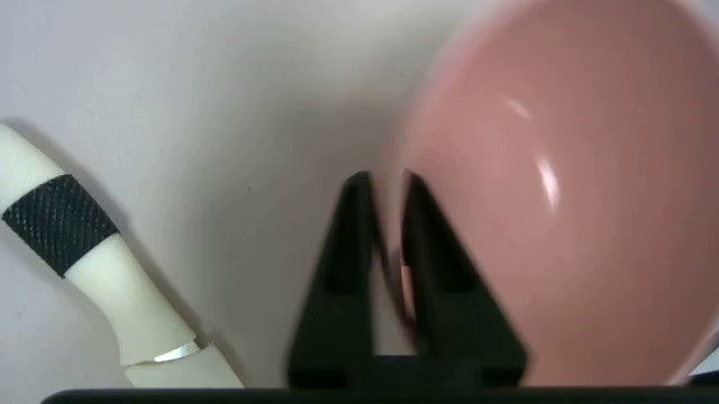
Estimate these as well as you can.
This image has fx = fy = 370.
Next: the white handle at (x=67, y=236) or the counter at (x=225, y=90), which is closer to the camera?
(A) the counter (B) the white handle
(B)
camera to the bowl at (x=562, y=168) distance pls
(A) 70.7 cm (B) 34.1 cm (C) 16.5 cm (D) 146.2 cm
(C)
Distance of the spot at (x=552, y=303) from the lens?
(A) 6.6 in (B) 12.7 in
(A)
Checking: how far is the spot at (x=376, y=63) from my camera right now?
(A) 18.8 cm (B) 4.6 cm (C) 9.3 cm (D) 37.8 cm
(A)
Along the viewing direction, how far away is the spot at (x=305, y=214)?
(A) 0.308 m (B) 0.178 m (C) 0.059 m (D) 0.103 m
(B)
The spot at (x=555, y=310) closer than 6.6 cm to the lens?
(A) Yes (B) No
(B)
